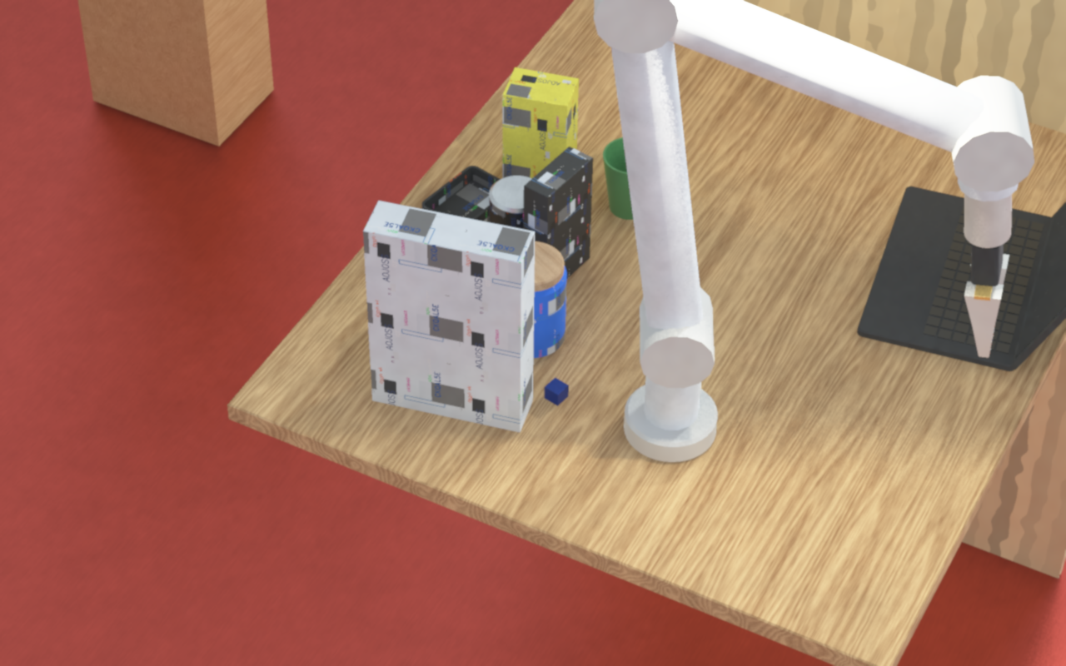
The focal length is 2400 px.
How long would a straight line from the laptop at x=939, y=274 to the block at x=556, y=391 be?
[a] 0.89 meters
[b] 0.35 meters
[c] 0.56 meters
[d] 1.42 meters
c
Determine the distance from the box at x=562, y=206 to the spot at pixel x=513, y=409.
[a] 0.29 meters
[b] 0.19 meters
[c] 0.13 meters
a
What distance separates the spot at pixel x=927, y=388 from the spot at pixel x=1019, y=265?
[a] 0.26 meters
[b] 2.17 meters
[c] 0.53 meters
[d] 1.08 meters
a
What's the straight distance from the spot at pixel x=735, y=88 over to the spot at pixel x=658, y=292?
[a] 0.77 meters
[b] 1.39 meters
[c] 4.51 meters
[d] 2.51 meters
a
Tell me how far into the scene the block at x=556, y=391 sits, measured from the camera.
[a] 3.02 meters
[b] 5.03 meters
a
How far away does the box at x=562, y=206 sit from the point where this was shot?
[a] 1.45 meters
[b] 3.10 meters
b
Where along the depth axis is the spot at pixel x=927, y=388, counting from the camera?
[a] 1.48 meters
[b] 3.06 meters
b
